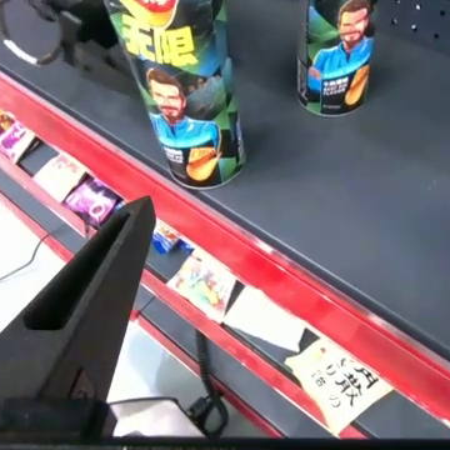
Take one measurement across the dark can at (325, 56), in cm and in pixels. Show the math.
Actual size ≈ 5.7 cm
Opposite edges: (297, 55), (369, 58)
Size in the image = √((369 - 297)² + (58 - 55)²) = 72 px
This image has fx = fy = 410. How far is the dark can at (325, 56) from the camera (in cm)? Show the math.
Depth = focal length × actual size / size in the image = 410 × 5.7 / 72 = 32.5 cm
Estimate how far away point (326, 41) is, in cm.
31.2
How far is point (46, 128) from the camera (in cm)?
40.9
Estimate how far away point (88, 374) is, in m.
0.080
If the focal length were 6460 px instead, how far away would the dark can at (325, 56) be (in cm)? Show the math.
Depth = focal length × actual size / size in the image = 6460 × 5.7 / 72 = 511.4 cm
